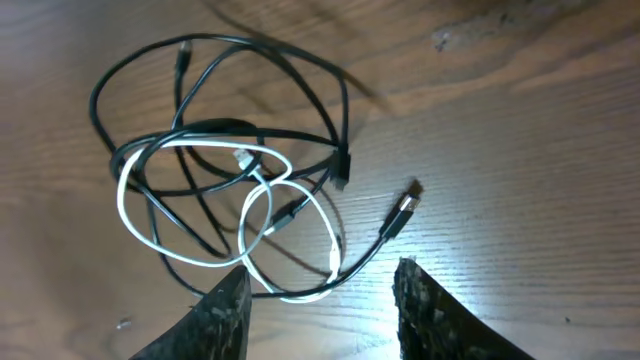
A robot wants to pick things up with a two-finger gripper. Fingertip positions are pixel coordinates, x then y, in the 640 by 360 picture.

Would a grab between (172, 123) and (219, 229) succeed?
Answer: Yes

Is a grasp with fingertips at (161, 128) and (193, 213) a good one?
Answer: Yes

